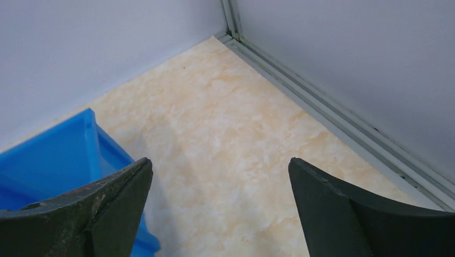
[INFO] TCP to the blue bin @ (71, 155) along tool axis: 10.6 centimetres
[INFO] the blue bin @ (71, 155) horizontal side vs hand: left
